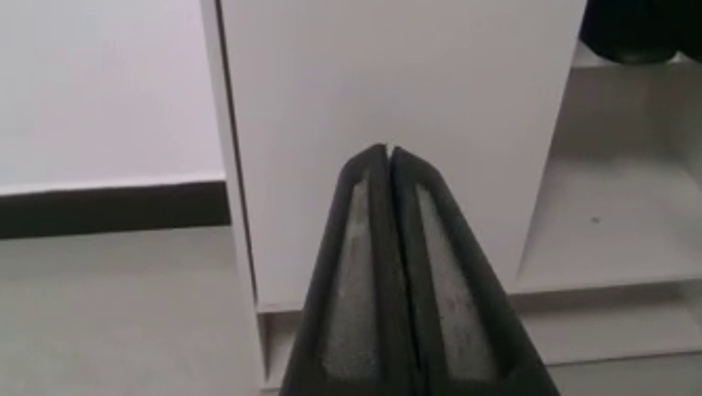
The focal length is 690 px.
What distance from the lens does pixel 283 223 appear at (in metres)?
0.466

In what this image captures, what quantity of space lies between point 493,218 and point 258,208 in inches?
6.59

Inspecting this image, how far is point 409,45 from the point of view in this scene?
0.388m

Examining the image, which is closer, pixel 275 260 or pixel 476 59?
pixel 476 59

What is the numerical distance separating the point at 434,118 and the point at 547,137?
7.9 centimetres

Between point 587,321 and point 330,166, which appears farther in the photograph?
point 587,321

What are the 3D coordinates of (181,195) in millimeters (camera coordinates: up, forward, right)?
(2, 705, -177)

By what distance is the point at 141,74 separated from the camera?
621mm

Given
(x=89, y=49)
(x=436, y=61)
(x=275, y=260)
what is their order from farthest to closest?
(x=89, y=49) > (x=275, y=260) > (x=436, y=61)

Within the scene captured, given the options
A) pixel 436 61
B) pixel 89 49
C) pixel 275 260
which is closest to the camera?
pixel 436 61

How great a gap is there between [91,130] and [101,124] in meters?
0.013

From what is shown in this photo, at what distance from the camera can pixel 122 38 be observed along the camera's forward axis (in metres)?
0.597

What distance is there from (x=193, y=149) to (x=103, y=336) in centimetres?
19.9

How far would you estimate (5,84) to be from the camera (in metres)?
0.610

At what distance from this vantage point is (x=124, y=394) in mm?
602

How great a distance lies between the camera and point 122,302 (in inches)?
26.19

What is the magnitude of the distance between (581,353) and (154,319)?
16.07 inches

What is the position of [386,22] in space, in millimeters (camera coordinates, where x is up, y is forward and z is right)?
(97, 376, 19)

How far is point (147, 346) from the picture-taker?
63.5 cm

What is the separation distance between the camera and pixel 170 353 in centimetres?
63.1

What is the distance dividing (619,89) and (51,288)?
1.971 ft

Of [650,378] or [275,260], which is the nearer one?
[275,260]

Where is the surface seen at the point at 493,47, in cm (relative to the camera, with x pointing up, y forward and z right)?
(8.7, 39.6, 8.2)
